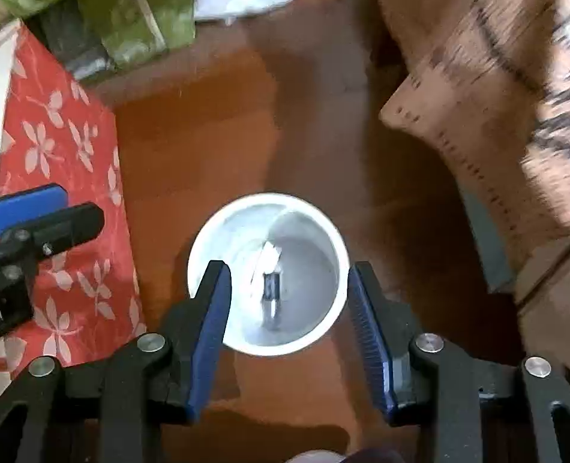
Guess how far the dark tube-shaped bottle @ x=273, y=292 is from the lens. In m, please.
Roughly 0.578 metres.

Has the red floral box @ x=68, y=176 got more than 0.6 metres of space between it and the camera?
No.

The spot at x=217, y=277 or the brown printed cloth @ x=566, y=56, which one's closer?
The spot at x=217, y=277.

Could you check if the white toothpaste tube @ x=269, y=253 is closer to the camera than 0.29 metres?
No.

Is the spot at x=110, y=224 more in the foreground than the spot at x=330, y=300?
No.

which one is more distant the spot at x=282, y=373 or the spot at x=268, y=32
The spot at x=268, y=32.

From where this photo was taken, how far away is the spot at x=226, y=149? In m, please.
Roughly 0.658 metres.

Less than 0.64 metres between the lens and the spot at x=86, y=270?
Yes.

